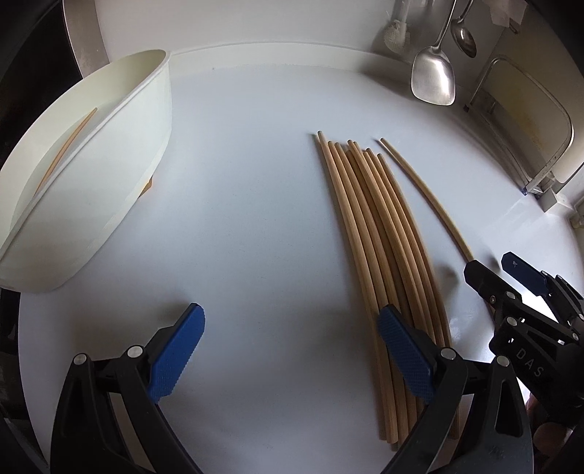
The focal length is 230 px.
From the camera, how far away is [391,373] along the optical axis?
102 mm

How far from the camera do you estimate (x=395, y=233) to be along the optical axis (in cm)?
13.3

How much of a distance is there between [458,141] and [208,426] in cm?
38.3

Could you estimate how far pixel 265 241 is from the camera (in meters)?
0.135

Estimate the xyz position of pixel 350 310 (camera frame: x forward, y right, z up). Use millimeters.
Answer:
(120, 33, -38)

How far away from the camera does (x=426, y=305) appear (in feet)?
0.382

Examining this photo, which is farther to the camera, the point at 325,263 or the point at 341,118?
the point at 341,118

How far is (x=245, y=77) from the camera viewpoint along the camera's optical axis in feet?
0.769

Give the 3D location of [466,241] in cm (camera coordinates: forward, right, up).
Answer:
(14.7, 14.7, 0.2)

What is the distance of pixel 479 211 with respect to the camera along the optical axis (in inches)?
6.46

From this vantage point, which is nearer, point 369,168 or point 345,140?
point 369,168

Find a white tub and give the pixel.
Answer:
(91, 164)

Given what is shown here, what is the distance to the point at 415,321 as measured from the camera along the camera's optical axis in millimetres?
112

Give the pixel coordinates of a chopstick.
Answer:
(68,144)

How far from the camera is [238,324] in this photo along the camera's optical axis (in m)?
0.113

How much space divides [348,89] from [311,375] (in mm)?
306

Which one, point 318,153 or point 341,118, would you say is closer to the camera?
point 318,153

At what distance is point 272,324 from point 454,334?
0.404 feet

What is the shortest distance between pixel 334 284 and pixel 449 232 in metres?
0.109
